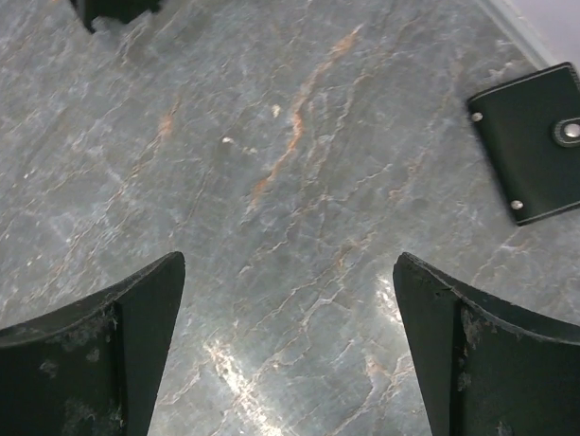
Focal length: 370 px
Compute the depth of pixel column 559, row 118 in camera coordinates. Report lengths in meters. Roughly 0.269 m.
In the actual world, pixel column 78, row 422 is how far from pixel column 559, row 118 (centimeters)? Roughly 33.1 cm.
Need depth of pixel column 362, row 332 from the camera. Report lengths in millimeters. Roughly 285 mm.
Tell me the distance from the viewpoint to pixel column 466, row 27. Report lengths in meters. Roughly 0.298 m.
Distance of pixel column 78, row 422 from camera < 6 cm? No.
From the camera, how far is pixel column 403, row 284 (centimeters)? Roughly 13.8 cm.
